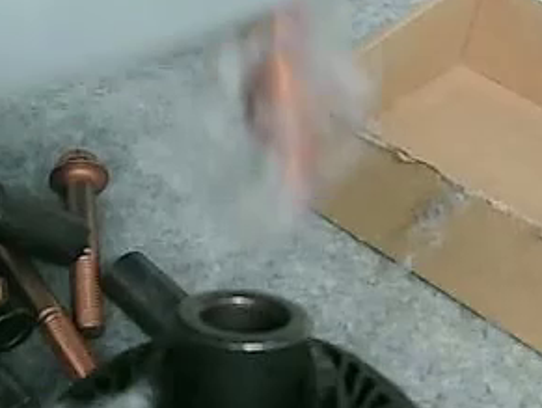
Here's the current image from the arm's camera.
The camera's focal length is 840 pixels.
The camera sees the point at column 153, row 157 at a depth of 33 centimeters.
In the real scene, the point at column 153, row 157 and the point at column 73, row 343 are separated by 10 centimeters, point to point.
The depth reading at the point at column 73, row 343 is 25 centimeters.
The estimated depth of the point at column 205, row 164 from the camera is 33 centimeters.
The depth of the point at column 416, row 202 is 28 centimeters.
